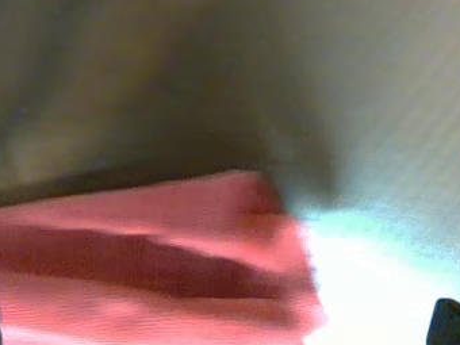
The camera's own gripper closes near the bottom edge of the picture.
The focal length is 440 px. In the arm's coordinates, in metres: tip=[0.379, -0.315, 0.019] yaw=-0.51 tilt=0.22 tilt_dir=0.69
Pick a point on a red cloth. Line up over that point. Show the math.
Red cloth: at (146, 284)
Going straight down, the gripper lands at: (201, 279)
Gap right in the image ≈ -0.015 m
Gap up in the image ≈ -0.002 m
Image right, in the arm's axes = (cos(yaw), sin(yaw)) = (cos(-0.51), sin(-0.51)) = (0.873, -0.488)
Image up, in the arm's axes = (-sin(yaw), cos(yaw)) = (0.488, 0.873)
Move = gap right * image right + gap up * image up = -0.015 * (0.873, -0.488) + (-0.002) * (0.488, 0.873) = (-0.014, 0.006) m
New position = tip + move = (0.379, -0.315) + (-0.014, 0.006) = (0.365, -0.309) m
Distance to move = sqrt((-0.014)^2 + 0.006^2) = 0.015 m
Lined up before the move (within 0.02 m)? 0.015 < 0.02, so yes
